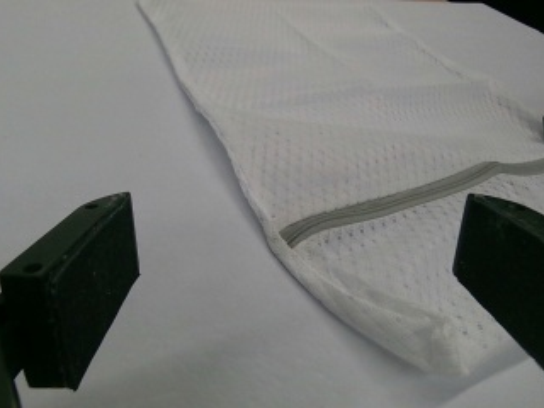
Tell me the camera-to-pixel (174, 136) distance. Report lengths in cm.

23.3

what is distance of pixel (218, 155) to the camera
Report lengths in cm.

22.6

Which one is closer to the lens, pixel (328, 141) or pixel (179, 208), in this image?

pixel (179, 208)

